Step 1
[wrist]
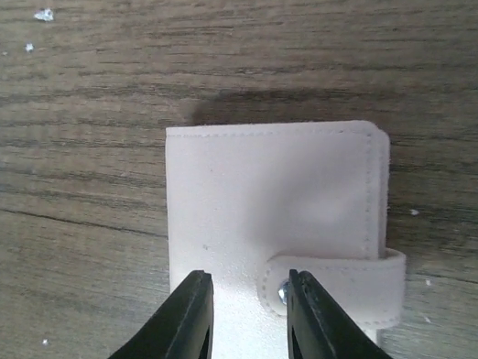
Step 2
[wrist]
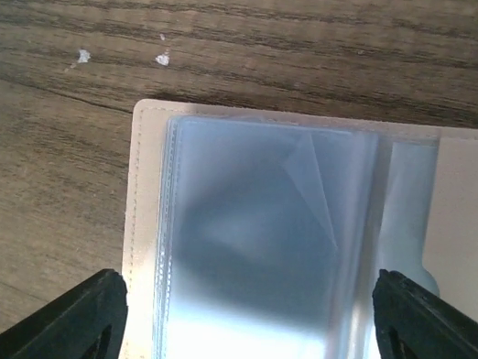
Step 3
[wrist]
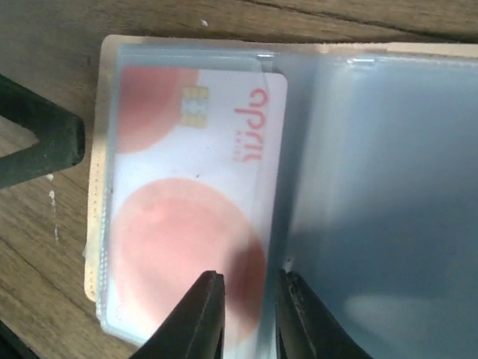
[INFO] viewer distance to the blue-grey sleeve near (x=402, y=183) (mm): 84
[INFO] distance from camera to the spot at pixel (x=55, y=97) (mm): 158
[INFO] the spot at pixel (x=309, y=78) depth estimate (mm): 90
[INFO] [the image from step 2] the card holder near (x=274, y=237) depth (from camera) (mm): 110
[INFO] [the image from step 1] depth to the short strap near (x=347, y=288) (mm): 110
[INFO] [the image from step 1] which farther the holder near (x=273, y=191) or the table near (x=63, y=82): table
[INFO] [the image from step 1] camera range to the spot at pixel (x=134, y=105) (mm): 148
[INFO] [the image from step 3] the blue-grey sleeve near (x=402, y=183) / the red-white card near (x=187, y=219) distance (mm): 59
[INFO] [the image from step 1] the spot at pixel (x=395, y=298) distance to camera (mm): 111
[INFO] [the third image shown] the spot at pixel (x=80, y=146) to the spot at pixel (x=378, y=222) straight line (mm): 93
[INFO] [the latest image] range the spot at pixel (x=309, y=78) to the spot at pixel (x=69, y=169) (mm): 116
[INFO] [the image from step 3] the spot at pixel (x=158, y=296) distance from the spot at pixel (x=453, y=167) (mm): 90
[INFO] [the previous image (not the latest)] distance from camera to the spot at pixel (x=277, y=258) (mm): 110
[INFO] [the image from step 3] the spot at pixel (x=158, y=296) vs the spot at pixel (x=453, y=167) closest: spot at pixel (x=453, y=167)
